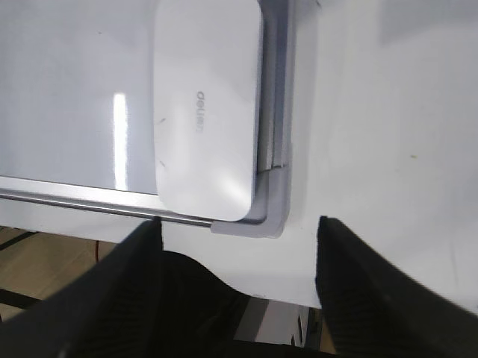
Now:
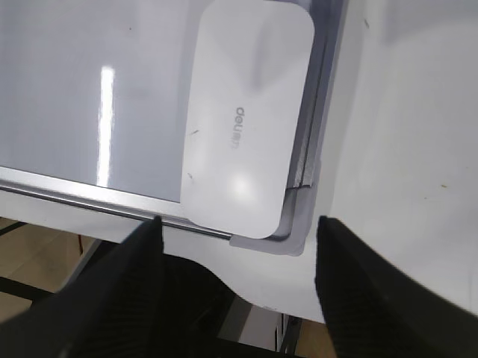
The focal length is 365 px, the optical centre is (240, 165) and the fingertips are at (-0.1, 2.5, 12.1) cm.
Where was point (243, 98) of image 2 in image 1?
[200, 82]
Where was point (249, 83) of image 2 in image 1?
[205, 67]
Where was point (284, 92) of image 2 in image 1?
[238, 72]
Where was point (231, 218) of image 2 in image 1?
[206, 203]
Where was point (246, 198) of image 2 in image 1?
[217, 183]
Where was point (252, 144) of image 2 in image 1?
[215, 127]
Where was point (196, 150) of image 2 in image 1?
[165, 138]
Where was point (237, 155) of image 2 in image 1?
[203, 139]
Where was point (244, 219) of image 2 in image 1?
[217, 202]
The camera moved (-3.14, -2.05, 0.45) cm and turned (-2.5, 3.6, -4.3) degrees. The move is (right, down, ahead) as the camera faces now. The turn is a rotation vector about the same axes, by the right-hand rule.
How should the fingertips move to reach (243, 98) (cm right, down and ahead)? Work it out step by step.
Match in image 1: (200, 82)
Lens distortion: small
Without the rotation = (200, 82) rotated by (2.5, -3.6, 4.3) degrees = (183, 61)
Parallax in x = 183 - 243 = -60 px
Pixels from centre = 183 - 240 = -57 px
Depth = (focal length * move right - pixels from centre * move ahead) / parallax = (365 * (-3.14) - (-57) * 0.45) / (-60) = (-1146.1 - (-25.65)) / (-60) = -1120.45 / (-60) = 18.7 cm
Right of the camera = (x - centre x) * depth / focal length = (243 - 240) * 18.7 / 365 = 0.2 cm
Down from the camera = (y - centre y) * depth / focal length = (98 - 165) * 18.7 / 365 = -3.4 cm
Offset = (right, down, depth) - fingertips = (0.2, -3.4, 18.7) - (-0.1, 2.5, 12.1) = (0.3, -5.9, 6.6) cm
If I closed now, would that point be between the fingertips? no
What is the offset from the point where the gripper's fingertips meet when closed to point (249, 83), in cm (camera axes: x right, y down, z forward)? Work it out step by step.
Match in image 1: (205, 67)
Lens distortion: small
Without the rotation = (205, 67) rotated by (2.5, -3.6, 4.3) degrees = (189, 46)
Parallax in x = 189 - 249 = -60 px
Pixels from centre = 189 - 240 = -51 px
Depth = (focal length * move right - pixels from centre * move ahead) / parallax = (365 * (-3.14) - (-51) * 0.45) / (-60) = (-1146.1 - (-22.95)) / (-60) = -1123.15 / (-60) = 18.7 cm
Right of the camera = (x - centre x) * depth / focal length = (249 - 240) * 18.7 / 365 = 0.5 cm
Down from the camera = (y - centre y) * depth / focal length = (83 - 165) * 18.7 / 365 = -4.2 cm
Offset = (right, down, depth) - fingertips = (0.5, -4.2, 18.7) - (-0.1, 2.5, 12.1) = (0.6, -6.7, 6.6) cm
If I closed now, would that point be between the fingertips? no
